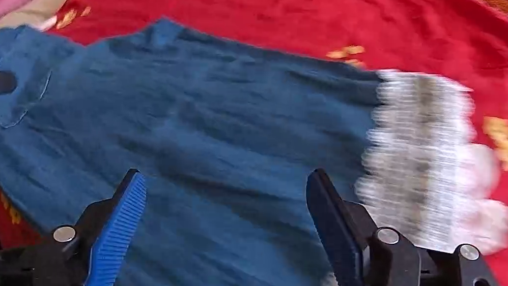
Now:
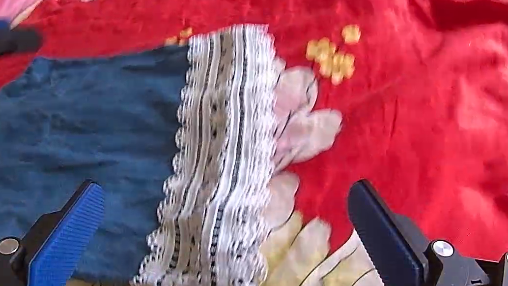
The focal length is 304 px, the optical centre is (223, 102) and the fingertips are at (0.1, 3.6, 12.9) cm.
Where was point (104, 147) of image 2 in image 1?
[257, 171]
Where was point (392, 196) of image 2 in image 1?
out of view
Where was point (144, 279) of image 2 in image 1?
out of view
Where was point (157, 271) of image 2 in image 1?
out of view
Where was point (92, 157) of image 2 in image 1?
[238, 179]
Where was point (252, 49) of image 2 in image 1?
[457, 114]
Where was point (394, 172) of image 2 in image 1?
out of view
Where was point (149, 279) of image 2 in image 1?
out of view
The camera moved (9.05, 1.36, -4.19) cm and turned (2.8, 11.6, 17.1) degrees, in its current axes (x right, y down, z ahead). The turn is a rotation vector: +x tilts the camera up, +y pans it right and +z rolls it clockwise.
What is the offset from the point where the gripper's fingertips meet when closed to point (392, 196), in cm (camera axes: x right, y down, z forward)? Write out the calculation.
Same point in image 1: out of view, so can't triangulate
Depth ≈ 14.3 cm
Right of the camera ≈ 9.3 cm
Down from the camera ≈ 5.2 cm
Offset = (right, down, depth) - fingertips = (9.3, 5.2, 14.3) - (0.1, 3.6, 12.9) = (9.2, 1.6, 1.4) cm
Between the fingers? no
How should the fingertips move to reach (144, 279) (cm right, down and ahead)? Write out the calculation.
Same point in image 1: out of view, so can't triangulate
Depth ≈ 13.3 cm
Right of the camera ≈ -4.0 cm
Down from the camera ≈ 9.1 cm
Offset = (right, down, depth) - fingertips = (-4.0, 9.1, 13.3) - (0.1, 3.6, 12.9) = (-4.1, 5.5, 0.4) cm
Between the fingers? no
